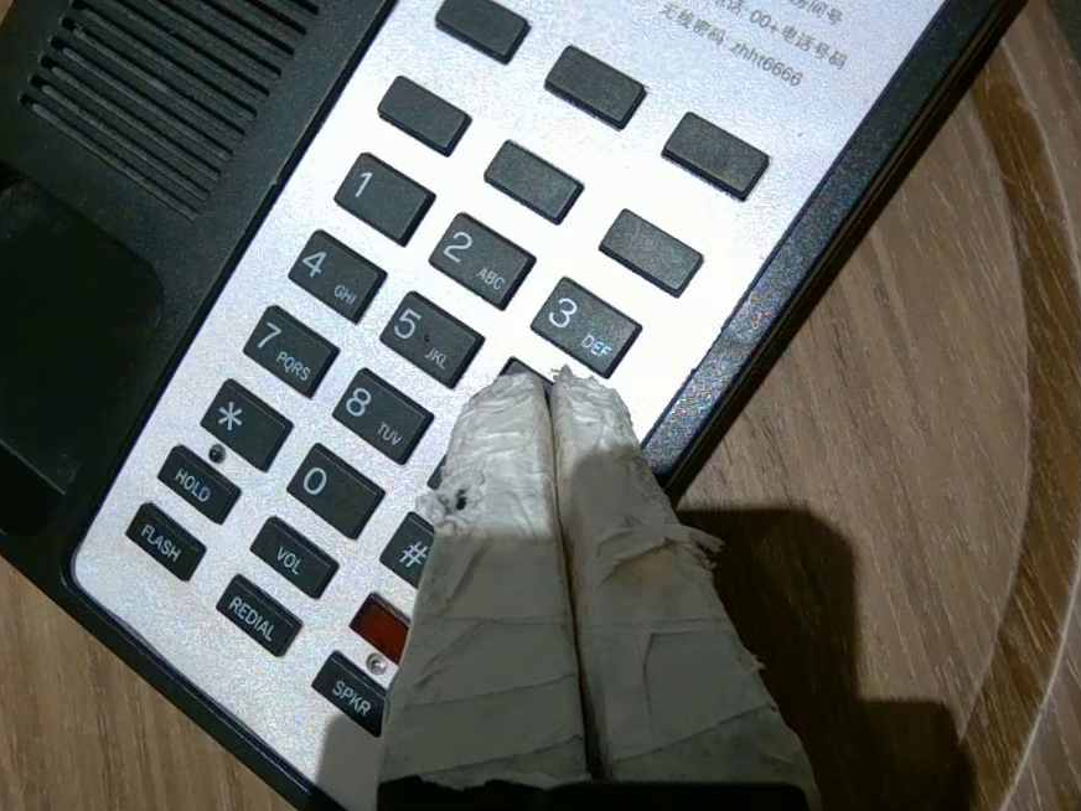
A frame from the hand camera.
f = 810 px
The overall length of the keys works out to 0.014 meters.
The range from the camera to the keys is 0.127 meters.
